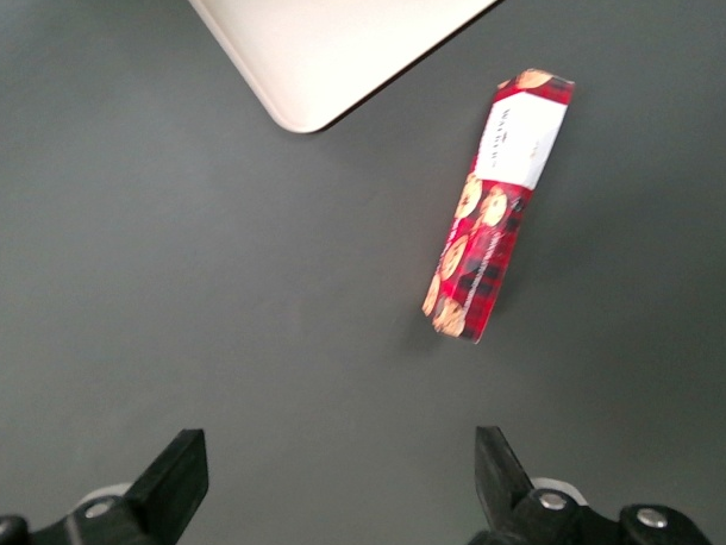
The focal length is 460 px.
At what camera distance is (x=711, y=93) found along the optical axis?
1.457 feet

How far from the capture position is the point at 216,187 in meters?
0.475

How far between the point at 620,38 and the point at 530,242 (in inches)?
8.24

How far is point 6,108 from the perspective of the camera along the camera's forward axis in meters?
0.465

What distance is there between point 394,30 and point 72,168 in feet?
1.153

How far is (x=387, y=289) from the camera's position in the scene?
0.488 m

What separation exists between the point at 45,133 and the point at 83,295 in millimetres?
168

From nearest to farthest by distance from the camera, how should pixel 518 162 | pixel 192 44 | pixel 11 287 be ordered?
pixel 518 162 < pixel 192 44 < pixel 11 287

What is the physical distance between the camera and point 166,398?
1.699 ft

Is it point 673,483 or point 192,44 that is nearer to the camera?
point 192,44

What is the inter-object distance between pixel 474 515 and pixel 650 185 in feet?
1.356

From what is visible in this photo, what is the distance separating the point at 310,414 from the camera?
20.32 inches

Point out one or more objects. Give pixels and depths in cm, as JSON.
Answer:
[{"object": "box", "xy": [499, 204], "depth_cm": 38.4}]

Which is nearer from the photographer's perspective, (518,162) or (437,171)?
(518,162)

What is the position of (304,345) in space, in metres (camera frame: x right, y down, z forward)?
(-0.064, 0.080, 0.502)

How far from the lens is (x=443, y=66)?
0.448 meters

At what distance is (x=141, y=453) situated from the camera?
20.92 inches

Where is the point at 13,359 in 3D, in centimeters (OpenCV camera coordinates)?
(-38.7, 9.7, 51.4)
